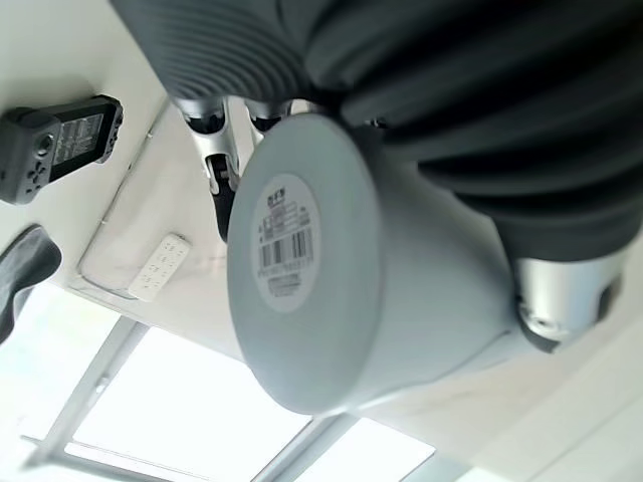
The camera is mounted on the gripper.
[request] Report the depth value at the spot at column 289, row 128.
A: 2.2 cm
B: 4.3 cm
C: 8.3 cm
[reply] C
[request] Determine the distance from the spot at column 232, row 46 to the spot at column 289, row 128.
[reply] 2.3 cm
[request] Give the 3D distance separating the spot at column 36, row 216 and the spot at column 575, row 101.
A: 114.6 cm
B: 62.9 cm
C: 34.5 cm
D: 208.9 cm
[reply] B
